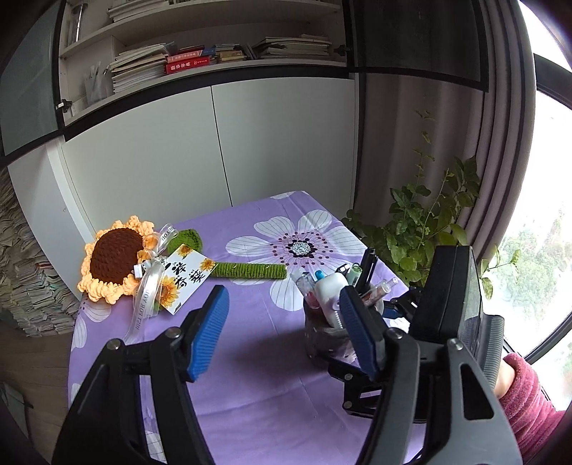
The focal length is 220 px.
**Question:** What distance is the spot at (453,178) from the camera at? Report lengths in centimeters. Don't use digits.
**Answer:** forty-nine centimetres

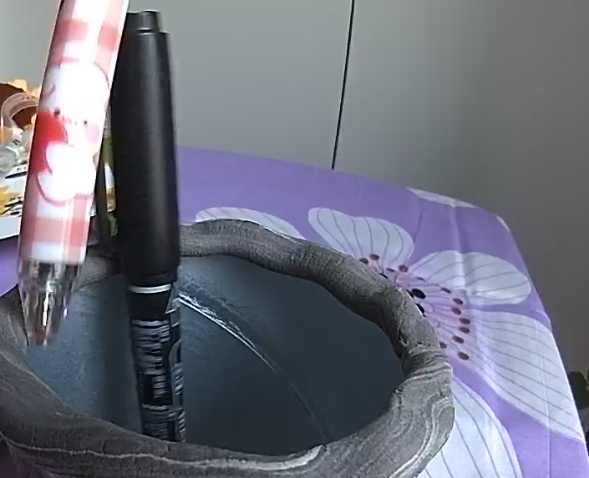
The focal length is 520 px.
**Question:** What distance is the spot at (342,223) from the camera at? Report lengths in centimeters. Don't use digits.
**Answer:** thirty-six centimetres

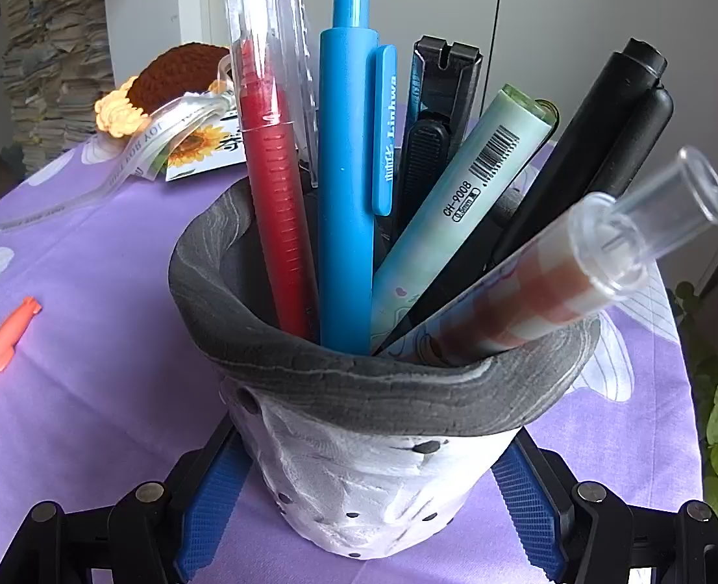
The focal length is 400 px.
**Question:** What distance is the spot at (137,52) from the camera at? Report lengths in centimeters. Don't use digits.
**Answer:** sixty-two centimetres

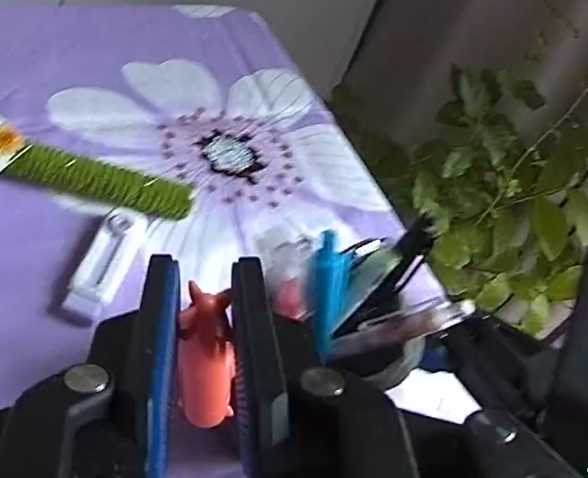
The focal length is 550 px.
**Question:** What distance is the spot at (352,394) from the camera at? Report lengths in centimeters. Don't use digits.
**Answer:** eight centimetres

